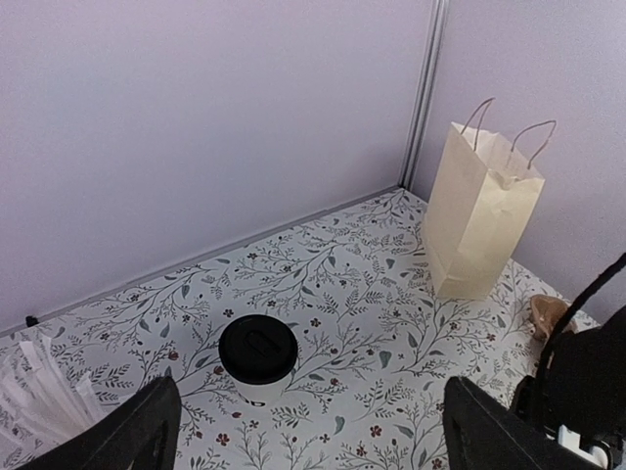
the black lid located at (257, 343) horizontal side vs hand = Left.
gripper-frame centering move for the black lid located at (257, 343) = Left 5.9 centimeters, down 17.4 centimeters.
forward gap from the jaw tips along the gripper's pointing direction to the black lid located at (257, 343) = 19.9 centimeters.
